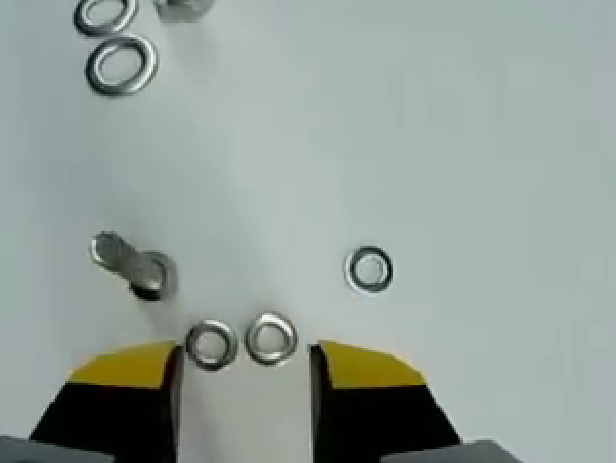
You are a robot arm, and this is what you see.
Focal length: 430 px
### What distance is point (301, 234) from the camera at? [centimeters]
Around 17.2 cm.

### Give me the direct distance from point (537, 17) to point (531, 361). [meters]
Looks like 0.201 m.

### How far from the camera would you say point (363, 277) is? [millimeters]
Depth: 171 mm.

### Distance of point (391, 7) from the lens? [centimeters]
About 21.0 cm.

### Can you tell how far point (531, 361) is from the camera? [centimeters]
Close to 17.0 cm.

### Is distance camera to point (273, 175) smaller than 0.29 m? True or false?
True.

